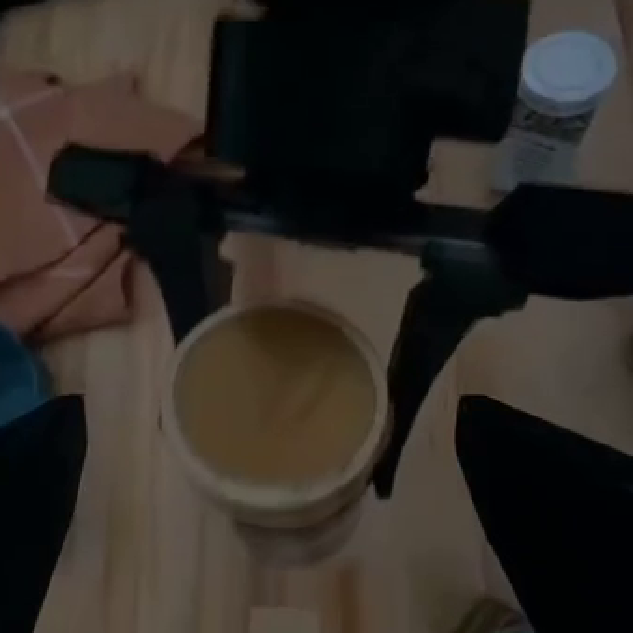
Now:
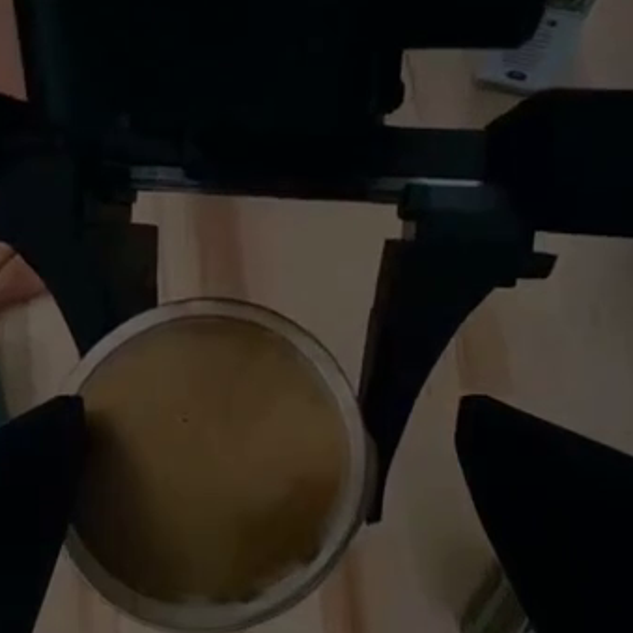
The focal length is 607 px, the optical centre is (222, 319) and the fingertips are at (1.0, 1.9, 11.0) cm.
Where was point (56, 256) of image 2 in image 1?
[173, 263]
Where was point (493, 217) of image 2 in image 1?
[488, 267]
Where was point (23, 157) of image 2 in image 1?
[156, 195]
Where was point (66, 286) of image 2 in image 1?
[176, 285]
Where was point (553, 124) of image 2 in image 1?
[531, 206]
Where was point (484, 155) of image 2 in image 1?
[487, 226]
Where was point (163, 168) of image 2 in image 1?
[250, 215]
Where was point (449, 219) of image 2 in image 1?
[455, 265]
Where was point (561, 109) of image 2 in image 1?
[534, 197]
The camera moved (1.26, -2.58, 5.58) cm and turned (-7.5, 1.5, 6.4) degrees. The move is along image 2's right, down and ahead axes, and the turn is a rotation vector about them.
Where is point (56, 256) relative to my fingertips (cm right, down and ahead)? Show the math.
Match in image 1: (173, 263)
Lens distortion: small
Corrected for the turn = (173, 263) rotated by (7.5, -1.5, -6.4) degrees = (145, 188)
Parallax in x = 145 - 56 = 89 px
Pixels from centre = 145 - 222 = -77 px
Depth = (focal length · move right - pixels from centre · move ahead) / parallax = (607 · 1.26 - (-77) · 5.58) / 89 = (764.82 - (-429.66)) / 89 = 1194.48 / 89 = 13.4 cm
Right of the camera = (x - centre x) · depth / focal length = (56 - 222) · 13.4 / 607 = -3.7 cm
Down from the camera = (y - centre y) · depth / focal length = (256 - 319) · 13.4 / 607 = -1.4 cm
Offset = (right, down, depth) - fingertips = (-3.7, -1.4, 13.4) - (1.0, 1.9, 11.0) = (-4.7, -3.3, 2.4) cm
Is that point where the fingertips would close? no
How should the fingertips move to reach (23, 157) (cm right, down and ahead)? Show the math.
Match in image 1: (156, 195)
Lens distortion: small
Corrected for the turn = (156, 195) rotated by (7.5, -1.5, -6.4) degrees = (119, 119)
Parallax in x = 119 - 23 = 96 px
Pixels from centre = 119 - 222 = -103 px
Depth = (focal length · move right - pixels from centre · move ahead) / parallax = (607 · 1.26 - (-103) · 5.58) / 96 = (764.82 - (-574.74)) / 96 = 1339.56 / 96 = 14.0 cm
Right of the camera = (x - centre x) · depth / focal length = (23 - 222) · 14.0 / 607 = -4.6 cm
Down from the camera = (y - centre y) · depth / focal length = (157 - 319) · 14.0 / 607 = -3.7 cm
Offset = (right, down, depth) - fingertips = (-4.6, -3.7, 14.0) - (1.0, 1.9, 11.0) = (-5.6, -5.6, 3.0) cm
Is that point where the fingertips would close? no
